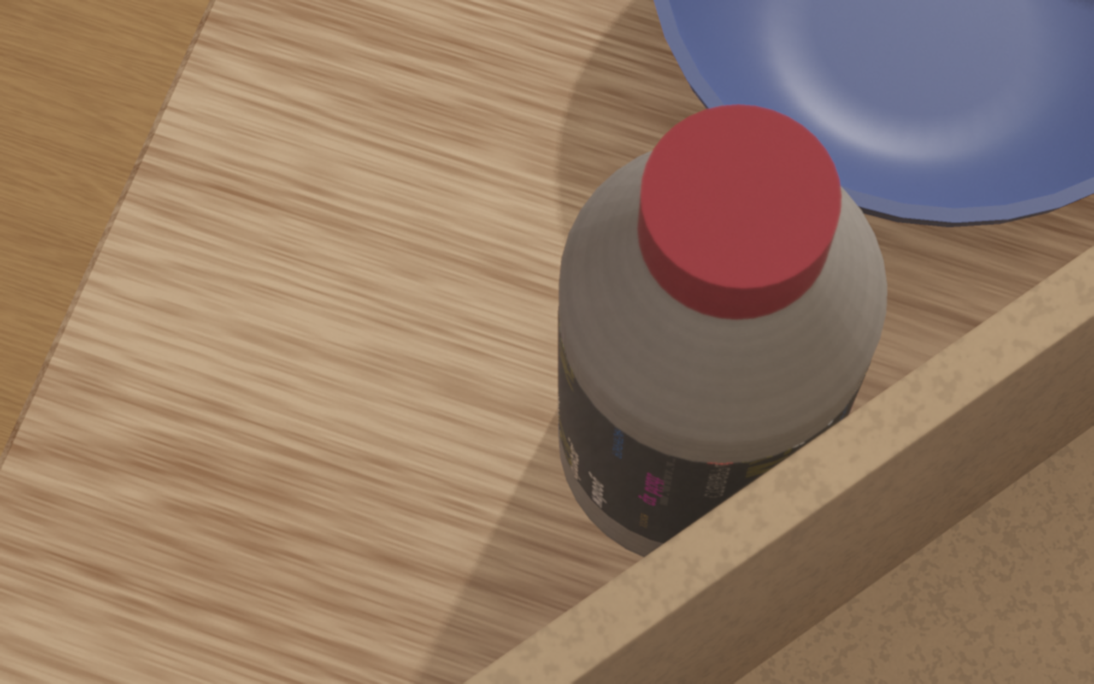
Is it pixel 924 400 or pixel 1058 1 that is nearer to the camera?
pixel 924 400

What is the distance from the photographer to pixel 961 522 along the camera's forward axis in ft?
1.34

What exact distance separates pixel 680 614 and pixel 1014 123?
0.19 metres

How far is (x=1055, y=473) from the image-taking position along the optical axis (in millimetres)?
413

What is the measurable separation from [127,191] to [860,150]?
0.509 feet

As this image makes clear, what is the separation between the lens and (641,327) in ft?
1.07

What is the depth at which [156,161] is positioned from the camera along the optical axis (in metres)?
0.44

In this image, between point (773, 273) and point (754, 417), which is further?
point (754, 417)

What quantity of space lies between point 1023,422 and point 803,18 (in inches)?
5.22

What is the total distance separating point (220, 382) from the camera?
423mm

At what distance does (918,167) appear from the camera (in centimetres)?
43.3

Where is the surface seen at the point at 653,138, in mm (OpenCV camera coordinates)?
(23, -43, 442)

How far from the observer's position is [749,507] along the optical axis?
0.29 metres

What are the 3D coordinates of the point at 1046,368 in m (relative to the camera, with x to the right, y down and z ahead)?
(0.076, 0.004, 0.314)

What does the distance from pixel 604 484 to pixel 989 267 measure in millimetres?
105

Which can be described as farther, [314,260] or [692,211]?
[314,260]

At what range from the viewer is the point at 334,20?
45.3cm
